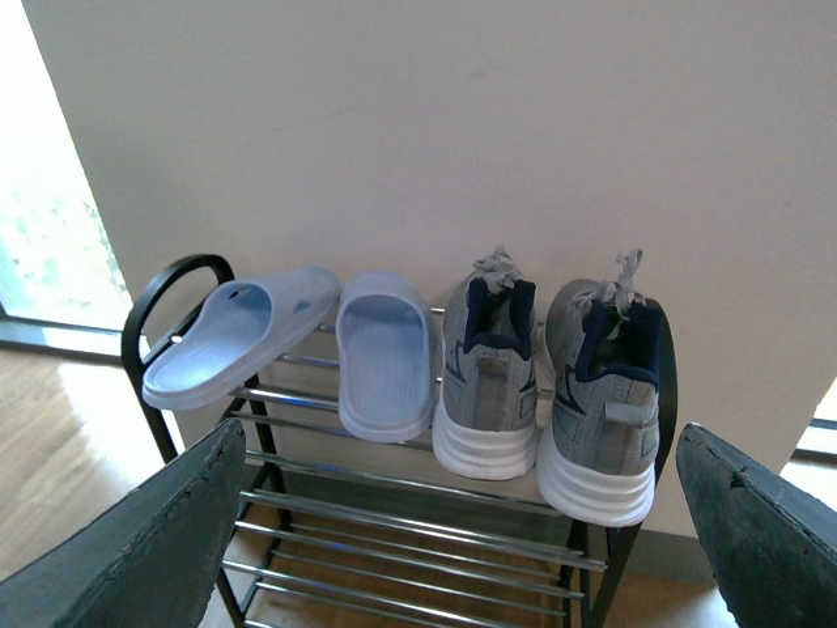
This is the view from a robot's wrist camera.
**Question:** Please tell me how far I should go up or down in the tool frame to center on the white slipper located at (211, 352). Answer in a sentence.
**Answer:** The up/down move of the end effector in its own frame that lines it up with the white slipper located at (211, 352) is 18.2 cm down.

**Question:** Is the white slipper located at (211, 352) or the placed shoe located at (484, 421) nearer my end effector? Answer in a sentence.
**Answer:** From the fingertips, the nearer of the white slipper located at (211, 352) and the placed shoe located at (484, 421) is the placed shoe.

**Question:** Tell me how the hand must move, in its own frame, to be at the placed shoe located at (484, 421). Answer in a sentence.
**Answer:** The TCP reaches the placed shoe located at (484, 421) after a tool-frame translation of 3.9 cm right, 18.4 cm down and 21.5 cm forward.

